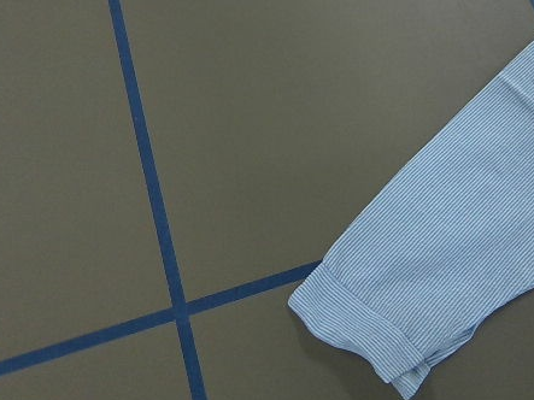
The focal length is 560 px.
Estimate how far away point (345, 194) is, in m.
0.474
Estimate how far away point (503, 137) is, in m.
0.507
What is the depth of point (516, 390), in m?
0.430
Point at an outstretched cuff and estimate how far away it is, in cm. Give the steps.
Position in the image: (368, 342)
Endpoints: (301, 285), (419, 385)
Size in the image = sqrt((419 - 301)**2 + (385 - 285)**2) = 155 px
Real size ~ 11.4 cm
Depth = focal length * real size / size in the image = 560 * 11.4 / 155 = 41.2 cm
